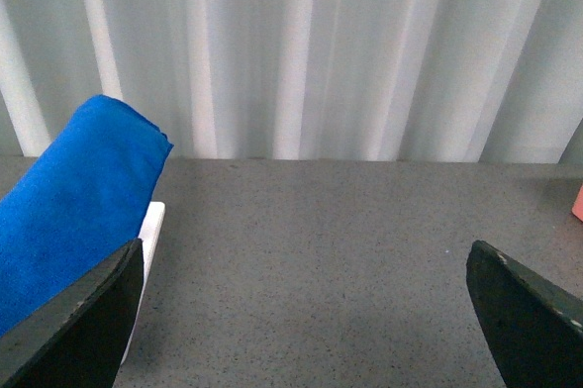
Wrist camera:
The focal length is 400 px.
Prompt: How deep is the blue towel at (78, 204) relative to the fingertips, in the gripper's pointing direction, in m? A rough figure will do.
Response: 0.19 metres

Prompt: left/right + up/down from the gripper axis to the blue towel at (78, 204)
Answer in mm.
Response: Left by 164 millimetres and down by 117 millimetres

